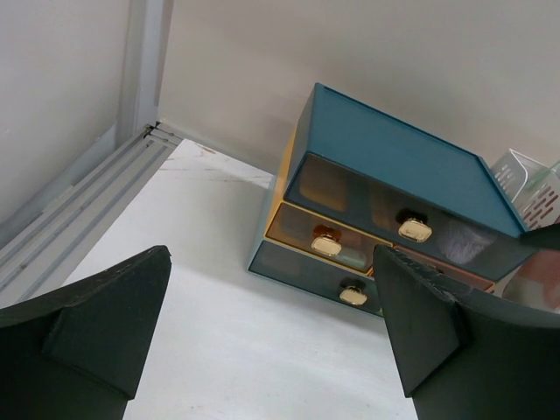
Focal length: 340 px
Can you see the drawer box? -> yes
